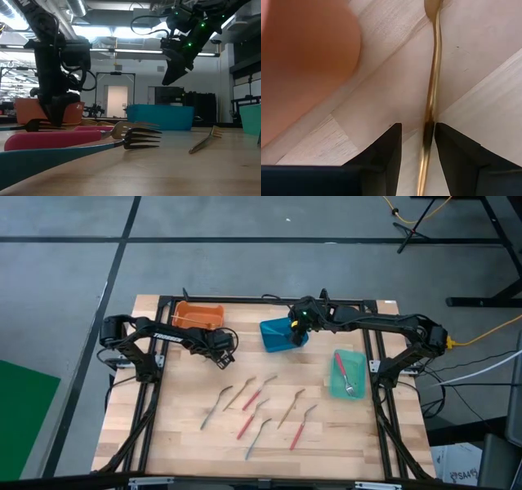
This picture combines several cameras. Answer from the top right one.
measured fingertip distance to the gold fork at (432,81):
3 cm
